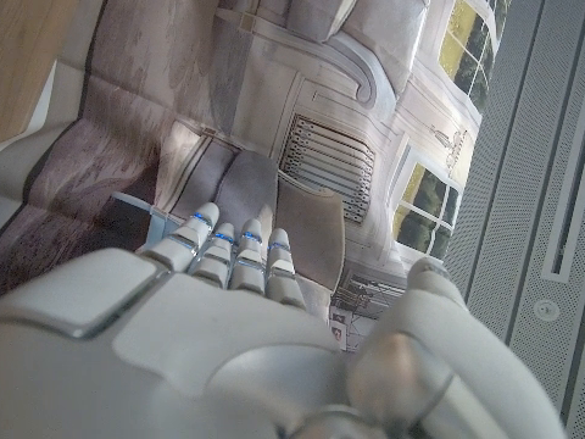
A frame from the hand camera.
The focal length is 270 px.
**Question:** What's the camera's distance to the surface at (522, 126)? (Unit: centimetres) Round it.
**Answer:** 128 centimetres

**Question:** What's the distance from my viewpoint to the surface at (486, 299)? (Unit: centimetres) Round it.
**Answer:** 118 centimetres

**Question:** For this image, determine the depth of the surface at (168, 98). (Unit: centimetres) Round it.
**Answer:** 49 centimetres

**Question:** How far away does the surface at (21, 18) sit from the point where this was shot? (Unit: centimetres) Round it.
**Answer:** 33 centimetres

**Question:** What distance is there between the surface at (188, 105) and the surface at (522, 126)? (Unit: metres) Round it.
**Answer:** 1.50 metres

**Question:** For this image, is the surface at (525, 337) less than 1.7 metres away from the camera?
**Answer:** Yes

